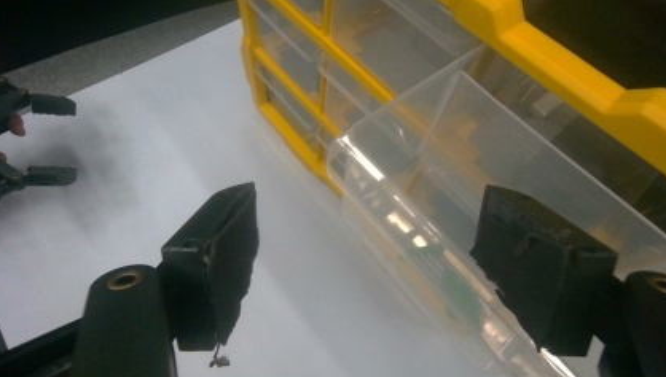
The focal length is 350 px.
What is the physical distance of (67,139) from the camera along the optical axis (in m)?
0.469

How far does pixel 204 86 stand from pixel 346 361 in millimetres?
429

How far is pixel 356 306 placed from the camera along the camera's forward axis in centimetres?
38.9

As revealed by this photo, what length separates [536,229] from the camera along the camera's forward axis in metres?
0.077

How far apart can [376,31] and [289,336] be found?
310 mm

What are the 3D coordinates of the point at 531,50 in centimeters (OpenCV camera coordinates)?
(8.4, -5.9, 14.6)

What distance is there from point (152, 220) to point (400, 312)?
31.6 centimetres

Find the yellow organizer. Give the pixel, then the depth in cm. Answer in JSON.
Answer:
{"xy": [553, 53], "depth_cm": 14.5}

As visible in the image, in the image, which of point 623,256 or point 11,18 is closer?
point 623,256

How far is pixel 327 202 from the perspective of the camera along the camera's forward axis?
44.6 cm

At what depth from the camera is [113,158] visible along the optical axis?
459mm

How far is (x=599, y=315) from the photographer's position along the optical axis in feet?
0.228

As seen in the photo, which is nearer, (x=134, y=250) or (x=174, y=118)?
(x=134, y=250)

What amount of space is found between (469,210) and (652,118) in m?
0.118

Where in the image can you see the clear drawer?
(440, 196)

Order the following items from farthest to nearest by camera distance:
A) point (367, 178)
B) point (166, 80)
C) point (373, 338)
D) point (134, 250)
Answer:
1. point (166, 80)
2. point (134, 250)
3. point (373, 338)
4. point (367, 178)

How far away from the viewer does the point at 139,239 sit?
0.409m

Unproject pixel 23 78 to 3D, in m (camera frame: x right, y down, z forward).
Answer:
(-1.086, -0.385, 1.204)

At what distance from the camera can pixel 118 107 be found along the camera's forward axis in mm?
498
